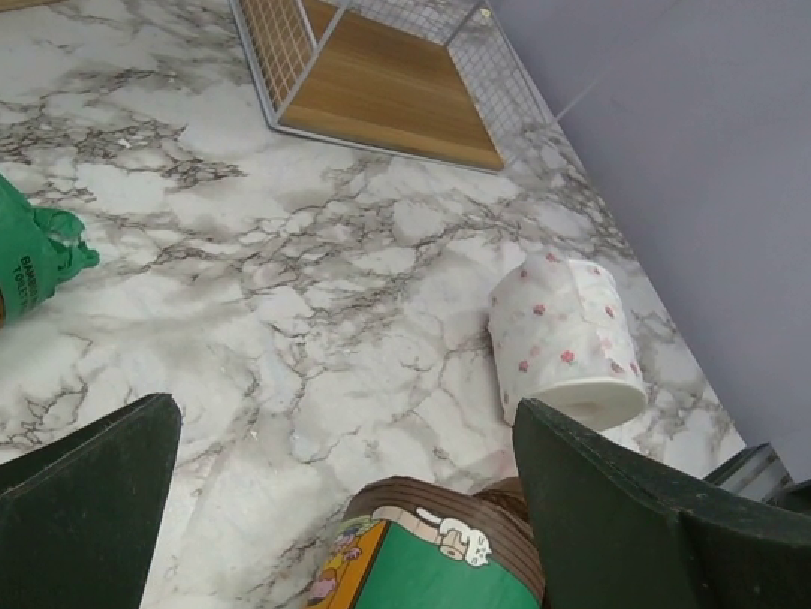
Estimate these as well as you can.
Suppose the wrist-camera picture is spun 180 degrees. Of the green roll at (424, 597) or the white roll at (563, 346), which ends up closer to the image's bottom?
The white roll

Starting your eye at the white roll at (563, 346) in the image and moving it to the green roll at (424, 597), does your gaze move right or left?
Left

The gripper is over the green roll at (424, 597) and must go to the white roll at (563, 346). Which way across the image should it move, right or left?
Right

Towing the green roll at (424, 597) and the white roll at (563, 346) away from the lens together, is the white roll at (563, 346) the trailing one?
No

